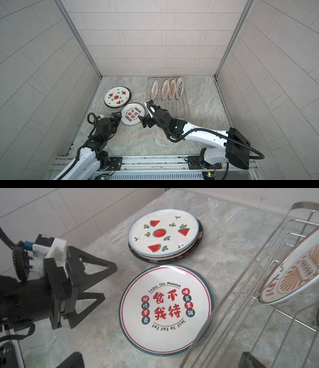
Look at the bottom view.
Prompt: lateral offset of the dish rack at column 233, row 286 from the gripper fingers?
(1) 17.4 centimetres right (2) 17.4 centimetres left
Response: 1

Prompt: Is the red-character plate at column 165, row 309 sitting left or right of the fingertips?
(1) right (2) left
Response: 1

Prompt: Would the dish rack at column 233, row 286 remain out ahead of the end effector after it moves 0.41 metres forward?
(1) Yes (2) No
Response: 2

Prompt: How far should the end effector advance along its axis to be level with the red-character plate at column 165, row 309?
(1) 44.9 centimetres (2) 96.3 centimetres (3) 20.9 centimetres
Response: 3

